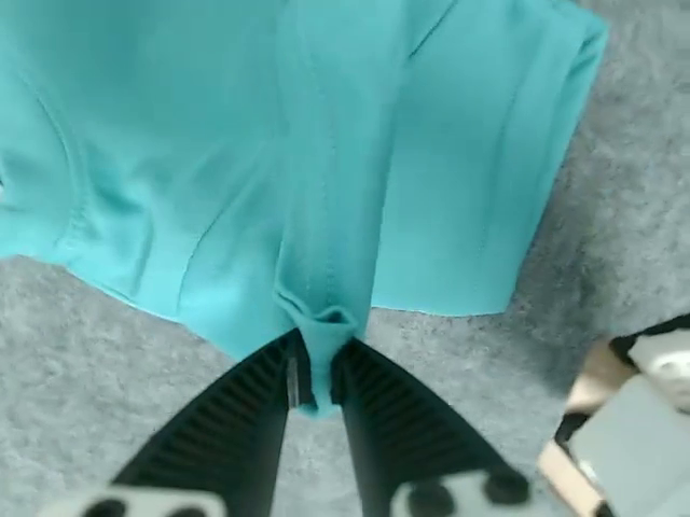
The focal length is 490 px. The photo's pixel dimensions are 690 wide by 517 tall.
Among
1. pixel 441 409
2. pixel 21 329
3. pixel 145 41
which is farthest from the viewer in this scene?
pixel 21 329

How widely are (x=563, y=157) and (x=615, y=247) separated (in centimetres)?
5.4

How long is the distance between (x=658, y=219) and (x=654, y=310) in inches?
2.01

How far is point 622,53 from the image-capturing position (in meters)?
0.167

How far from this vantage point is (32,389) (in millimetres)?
225

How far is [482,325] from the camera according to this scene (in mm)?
226

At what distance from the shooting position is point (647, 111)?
178 mm

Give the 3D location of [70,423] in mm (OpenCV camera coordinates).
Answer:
(-128, 82, 238)

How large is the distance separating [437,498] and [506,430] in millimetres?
214

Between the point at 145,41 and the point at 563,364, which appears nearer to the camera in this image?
the point at 145,41

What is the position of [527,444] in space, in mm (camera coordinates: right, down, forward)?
(106, 106, 273)

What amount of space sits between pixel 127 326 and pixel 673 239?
235 millimetres

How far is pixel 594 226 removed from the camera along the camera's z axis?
0.664 ft

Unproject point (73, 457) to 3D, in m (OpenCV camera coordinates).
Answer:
(-0.132, 0.103, 0.249)

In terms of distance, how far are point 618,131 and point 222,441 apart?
173 mm

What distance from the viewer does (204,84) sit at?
0.155 metres

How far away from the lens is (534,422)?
0.264m

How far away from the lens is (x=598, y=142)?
18.3 centimetres

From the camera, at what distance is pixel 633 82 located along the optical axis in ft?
0.566

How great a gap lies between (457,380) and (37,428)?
0.205 m

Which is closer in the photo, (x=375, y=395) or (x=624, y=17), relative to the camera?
(x=375, y=395)

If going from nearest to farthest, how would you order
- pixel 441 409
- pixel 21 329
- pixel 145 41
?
pixel 441 409 → pixel 145 41 → pixel 21 329
